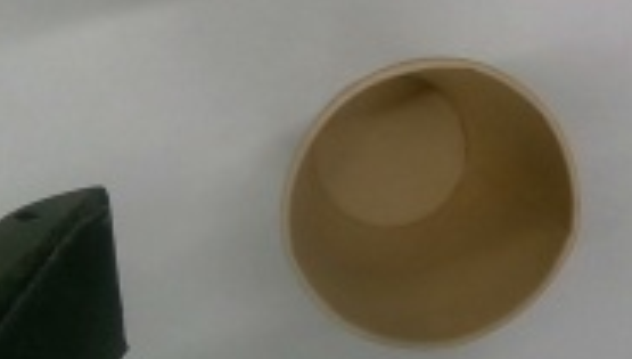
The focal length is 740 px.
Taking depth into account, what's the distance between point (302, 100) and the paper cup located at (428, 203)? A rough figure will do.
6 centimeters.
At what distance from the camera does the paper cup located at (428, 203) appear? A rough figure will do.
26 centimeters.
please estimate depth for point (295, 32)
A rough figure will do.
25 centimeters.
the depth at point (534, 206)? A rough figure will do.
20 centimeters.
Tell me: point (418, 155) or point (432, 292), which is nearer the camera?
Point (432, 292).
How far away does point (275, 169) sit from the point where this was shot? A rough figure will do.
26 centimeters.
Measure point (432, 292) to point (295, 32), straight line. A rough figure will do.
10 centimeters.
